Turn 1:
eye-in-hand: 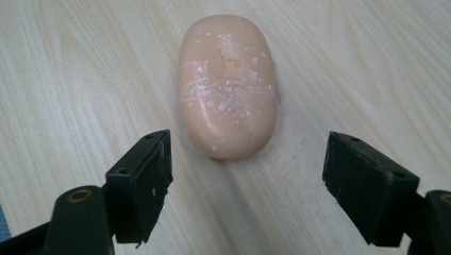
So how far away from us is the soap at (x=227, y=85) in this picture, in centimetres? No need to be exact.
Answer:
It's roughly 13 cm from the lens.
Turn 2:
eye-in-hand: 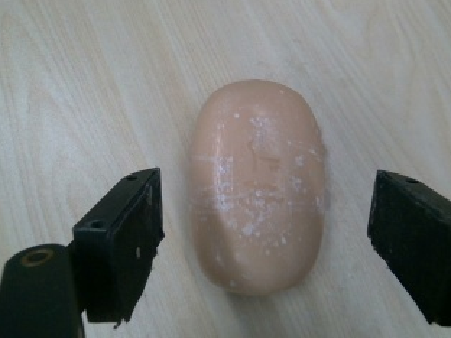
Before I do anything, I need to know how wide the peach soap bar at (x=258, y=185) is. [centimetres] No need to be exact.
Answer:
Looks like 6 cm.
